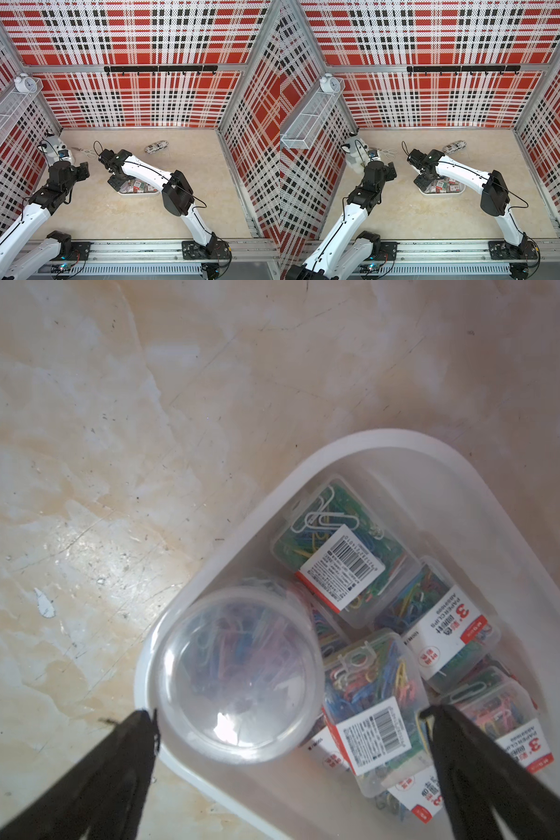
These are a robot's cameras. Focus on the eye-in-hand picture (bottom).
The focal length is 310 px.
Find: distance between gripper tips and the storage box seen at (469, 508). 11.0 centimetres
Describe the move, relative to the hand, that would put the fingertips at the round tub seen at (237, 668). 1.9 centimetres left, then 0.4 centimetres up, then 2.0 centimetres forward
